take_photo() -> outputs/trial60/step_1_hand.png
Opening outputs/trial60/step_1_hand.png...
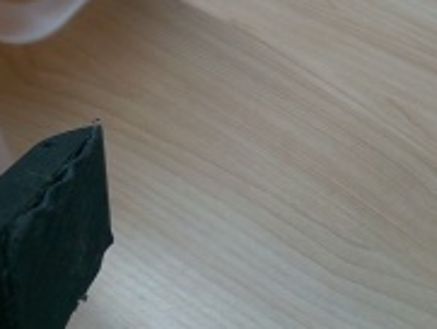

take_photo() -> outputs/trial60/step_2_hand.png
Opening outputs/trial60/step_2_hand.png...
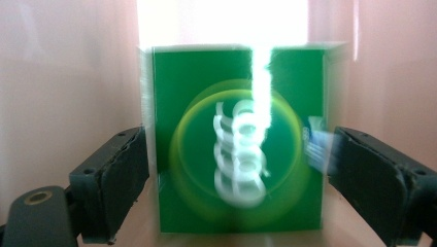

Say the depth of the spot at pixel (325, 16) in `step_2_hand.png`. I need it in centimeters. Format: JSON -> {"answer_cm": 18.0}
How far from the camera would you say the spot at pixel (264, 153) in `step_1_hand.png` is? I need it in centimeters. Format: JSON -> {"answer_cm": 30.4}
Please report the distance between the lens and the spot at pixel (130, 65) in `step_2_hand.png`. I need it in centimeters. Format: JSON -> {"answer_cm": 18.6}
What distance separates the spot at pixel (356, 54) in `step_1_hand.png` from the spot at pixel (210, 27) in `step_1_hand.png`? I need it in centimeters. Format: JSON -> {"answer_cm": 10.2}
